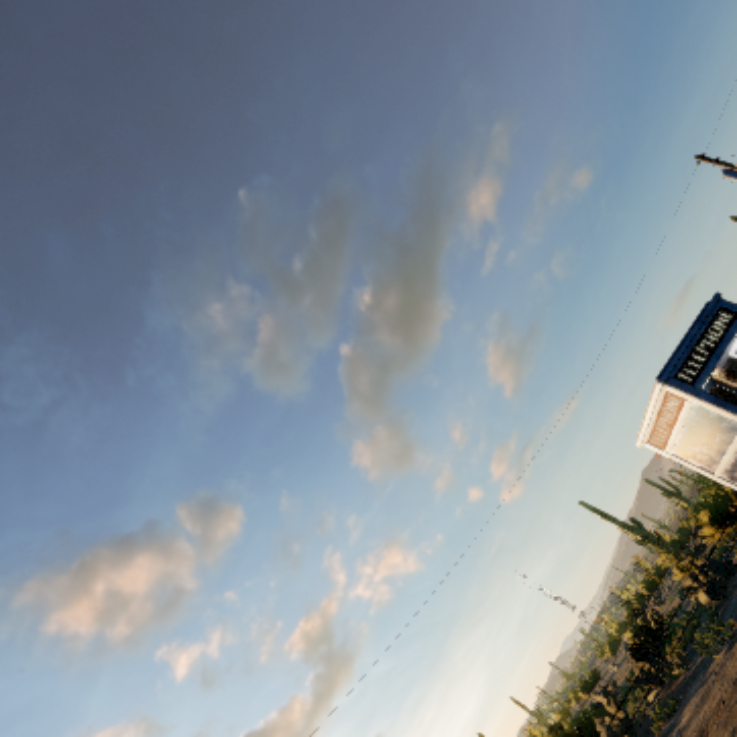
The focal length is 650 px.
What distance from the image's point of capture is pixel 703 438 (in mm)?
5212

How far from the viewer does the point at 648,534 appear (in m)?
62.8

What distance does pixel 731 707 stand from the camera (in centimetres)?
961

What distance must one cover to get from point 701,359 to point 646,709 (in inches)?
720

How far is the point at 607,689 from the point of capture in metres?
31.6

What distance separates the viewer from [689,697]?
44.0 ft

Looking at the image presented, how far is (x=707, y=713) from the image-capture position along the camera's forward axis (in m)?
10.8

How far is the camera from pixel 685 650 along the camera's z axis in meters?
18.0

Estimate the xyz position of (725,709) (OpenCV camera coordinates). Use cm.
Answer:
(584, 560, 982)

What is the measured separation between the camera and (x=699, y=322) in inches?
208

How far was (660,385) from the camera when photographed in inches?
198

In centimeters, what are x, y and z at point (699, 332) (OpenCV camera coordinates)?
(267, -24, 524)

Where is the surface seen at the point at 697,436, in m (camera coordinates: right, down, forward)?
(2.71, 0.60, 5.24)
